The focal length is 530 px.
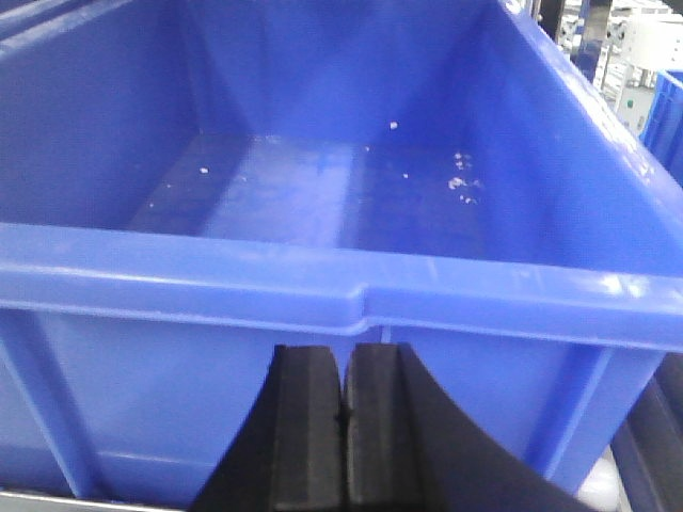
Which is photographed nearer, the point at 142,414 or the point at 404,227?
the point at 142,414

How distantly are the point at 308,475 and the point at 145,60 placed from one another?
0.484 m

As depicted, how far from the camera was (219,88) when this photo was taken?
0.595m

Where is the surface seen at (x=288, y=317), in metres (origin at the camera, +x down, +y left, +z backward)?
(0.023, 0.015, -0.149)

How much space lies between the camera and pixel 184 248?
0.159 meters

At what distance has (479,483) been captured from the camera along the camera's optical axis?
0.067 m

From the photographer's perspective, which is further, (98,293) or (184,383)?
(184,383)

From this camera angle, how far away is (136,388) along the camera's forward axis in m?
0.198

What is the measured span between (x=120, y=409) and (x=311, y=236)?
0.866 feet

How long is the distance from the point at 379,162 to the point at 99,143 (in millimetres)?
280

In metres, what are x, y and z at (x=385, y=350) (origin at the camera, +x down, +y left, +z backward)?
(0.023, -0.009, -0.107)

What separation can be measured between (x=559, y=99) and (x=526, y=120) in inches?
2.40

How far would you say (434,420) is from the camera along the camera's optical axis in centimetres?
8.2

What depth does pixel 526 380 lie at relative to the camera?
0.183 metres

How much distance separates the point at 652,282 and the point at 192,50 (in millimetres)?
531

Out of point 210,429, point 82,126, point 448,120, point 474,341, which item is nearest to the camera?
point 474,341

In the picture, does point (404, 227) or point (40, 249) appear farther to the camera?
point (404, 227)

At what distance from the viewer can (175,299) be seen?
0.494 feet

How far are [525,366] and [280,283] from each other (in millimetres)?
90

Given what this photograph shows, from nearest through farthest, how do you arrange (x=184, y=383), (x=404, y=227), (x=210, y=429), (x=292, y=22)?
(x=184, y=383) < (x=210, y=429) < (x=404, y=227) < (x=292, y=22)

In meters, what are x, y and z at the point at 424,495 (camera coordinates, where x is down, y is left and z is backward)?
(0.033, -0.011, -0.068)

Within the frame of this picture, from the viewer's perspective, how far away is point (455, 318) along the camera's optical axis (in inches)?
5.94

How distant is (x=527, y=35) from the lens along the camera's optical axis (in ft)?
1.254
